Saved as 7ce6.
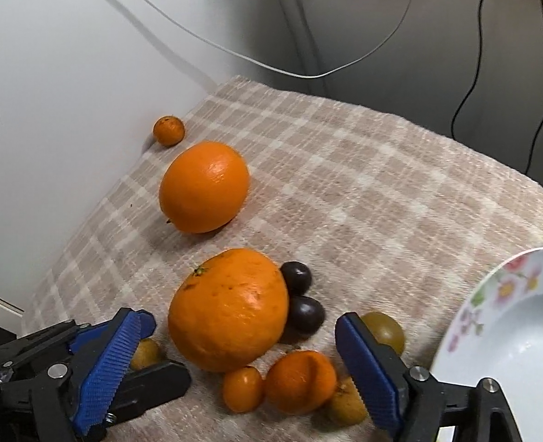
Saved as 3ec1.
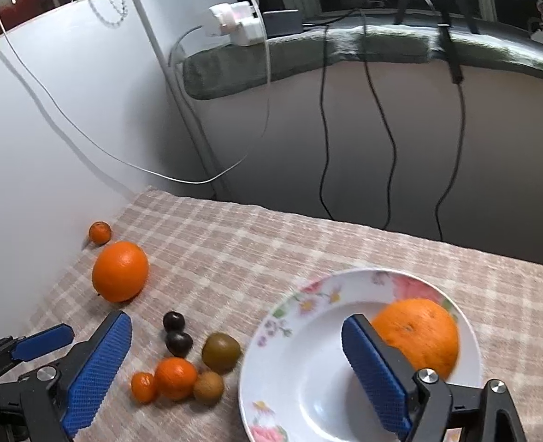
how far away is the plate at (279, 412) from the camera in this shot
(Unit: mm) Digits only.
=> 169
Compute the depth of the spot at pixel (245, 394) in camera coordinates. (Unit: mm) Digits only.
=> 173
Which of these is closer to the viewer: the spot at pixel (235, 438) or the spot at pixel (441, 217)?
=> spot at pixel (235, 438)
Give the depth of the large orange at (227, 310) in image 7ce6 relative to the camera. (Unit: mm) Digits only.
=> 124
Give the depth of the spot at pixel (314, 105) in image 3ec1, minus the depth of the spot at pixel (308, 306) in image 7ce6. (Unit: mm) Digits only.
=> 230
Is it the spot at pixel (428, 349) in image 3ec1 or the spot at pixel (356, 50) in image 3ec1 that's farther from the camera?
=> spot at pixel (356, 50) in image 3ec1
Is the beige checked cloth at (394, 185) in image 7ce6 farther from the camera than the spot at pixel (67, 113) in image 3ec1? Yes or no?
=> No
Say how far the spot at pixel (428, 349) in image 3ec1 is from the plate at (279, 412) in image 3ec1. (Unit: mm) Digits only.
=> 111
